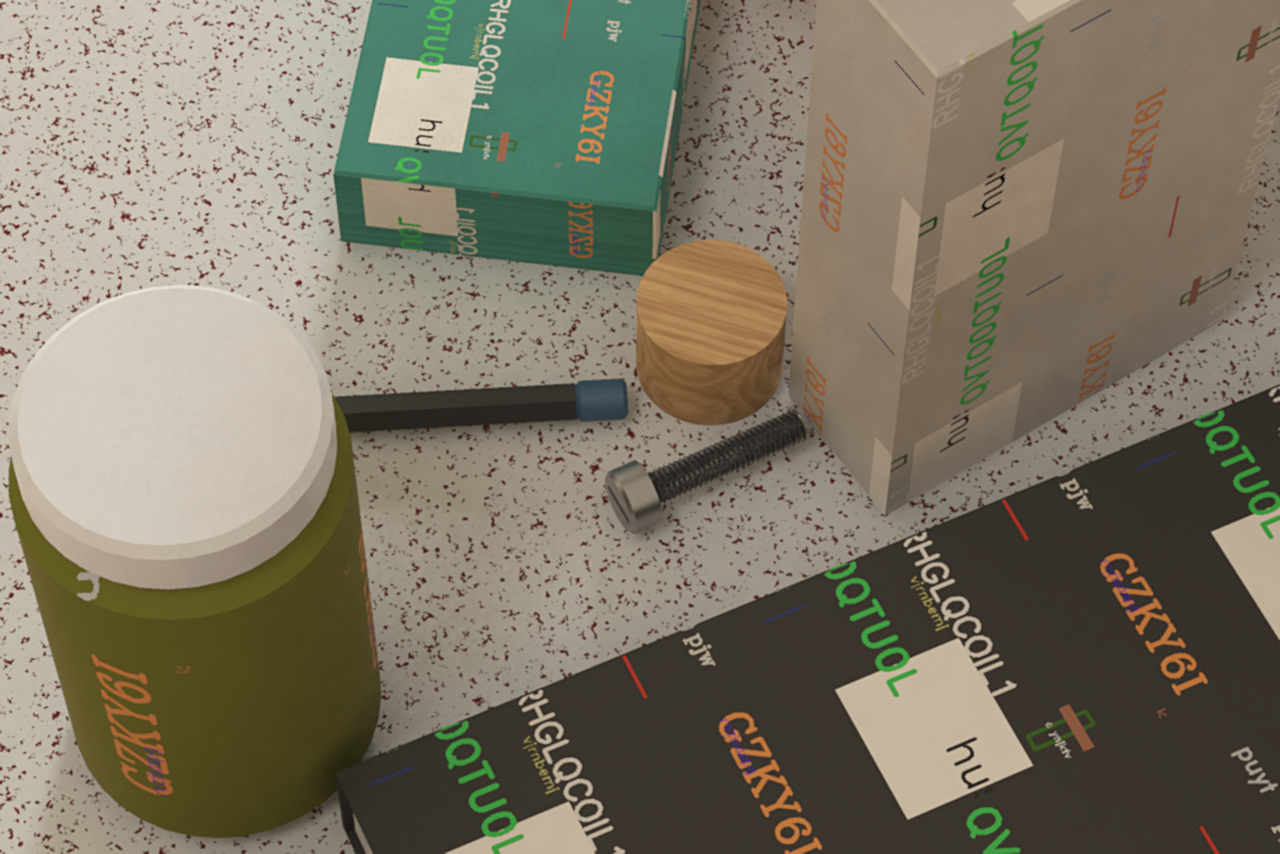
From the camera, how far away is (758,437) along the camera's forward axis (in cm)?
81.5

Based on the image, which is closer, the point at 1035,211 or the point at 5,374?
the point at 1035,211

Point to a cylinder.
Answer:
(710,332)

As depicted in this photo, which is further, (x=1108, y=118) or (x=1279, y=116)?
(x=1279, y=116)

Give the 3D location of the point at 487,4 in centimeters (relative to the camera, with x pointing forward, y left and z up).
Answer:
(85.8, 3.6, 10.0)

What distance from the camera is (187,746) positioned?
0.732 metres

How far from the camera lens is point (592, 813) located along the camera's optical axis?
0.748 metres

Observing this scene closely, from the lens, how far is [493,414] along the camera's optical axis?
823mm

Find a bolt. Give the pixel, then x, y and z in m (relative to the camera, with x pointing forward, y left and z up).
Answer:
(695, 469), at (0.811, -0.012, -0.009)

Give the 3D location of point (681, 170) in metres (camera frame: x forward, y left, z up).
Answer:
(0.867, -0.010, 0.061)

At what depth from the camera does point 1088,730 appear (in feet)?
2.488

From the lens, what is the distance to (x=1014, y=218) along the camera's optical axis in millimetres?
742

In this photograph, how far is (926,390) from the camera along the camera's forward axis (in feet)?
2.556

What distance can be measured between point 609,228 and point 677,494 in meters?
0.067

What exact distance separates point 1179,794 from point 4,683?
255 millimetres

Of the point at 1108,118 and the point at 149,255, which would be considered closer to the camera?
the point at 1108,118

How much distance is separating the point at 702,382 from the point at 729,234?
0.185 feet

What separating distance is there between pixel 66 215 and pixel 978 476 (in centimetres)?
22.4

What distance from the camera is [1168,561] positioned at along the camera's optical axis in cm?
78.0
